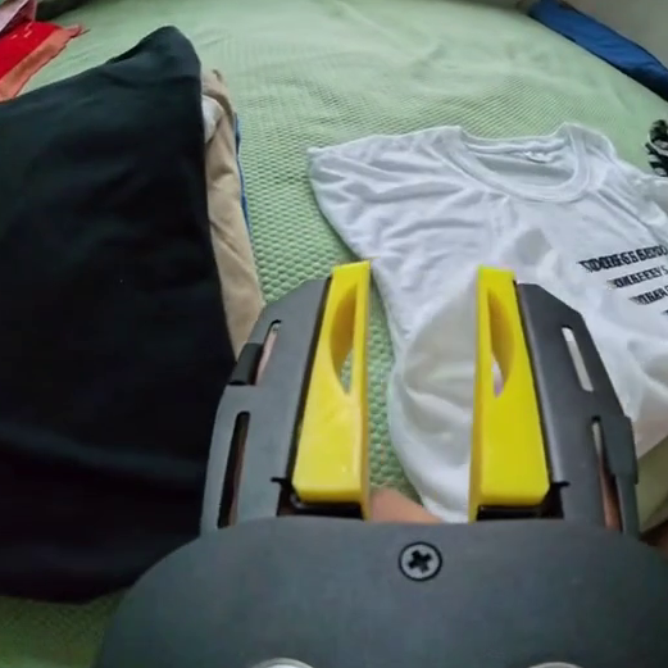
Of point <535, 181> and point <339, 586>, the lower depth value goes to point <339, 586>.
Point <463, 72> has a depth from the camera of 18.0 inches.
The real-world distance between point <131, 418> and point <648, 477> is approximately 12.8 inches.
